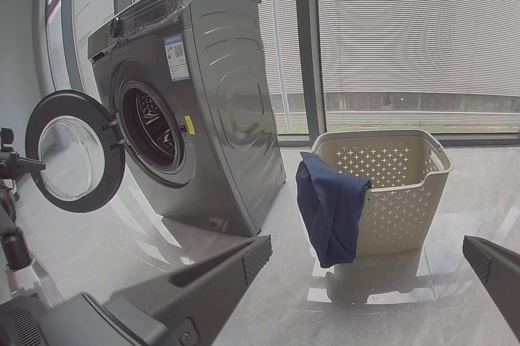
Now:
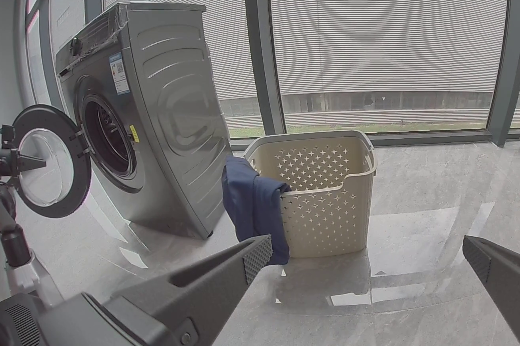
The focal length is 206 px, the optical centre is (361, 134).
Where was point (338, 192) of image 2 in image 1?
[416, 190]
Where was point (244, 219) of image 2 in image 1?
[326, 218]
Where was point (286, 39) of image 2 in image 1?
[332, 36]
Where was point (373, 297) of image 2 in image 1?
[436, 293]
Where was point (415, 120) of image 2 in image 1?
[454, 122]
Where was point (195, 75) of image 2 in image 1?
[252, 67]
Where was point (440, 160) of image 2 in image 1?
[480, 162]
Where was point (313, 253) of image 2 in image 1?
[374, 251]
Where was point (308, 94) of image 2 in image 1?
[352, 93]
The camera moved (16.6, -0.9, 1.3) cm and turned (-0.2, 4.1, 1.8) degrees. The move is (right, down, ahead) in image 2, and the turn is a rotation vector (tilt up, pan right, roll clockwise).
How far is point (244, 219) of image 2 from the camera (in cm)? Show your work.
Match in image 1: (326, 218)
Lens distortion: too large to triangulate
Depth ≈ 41.6 cm
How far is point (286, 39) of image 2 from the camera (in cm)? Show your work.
Match in image 1: (332, 36)
Lens distortion: too large to triangulate
Depth ≈ 104.2 cm
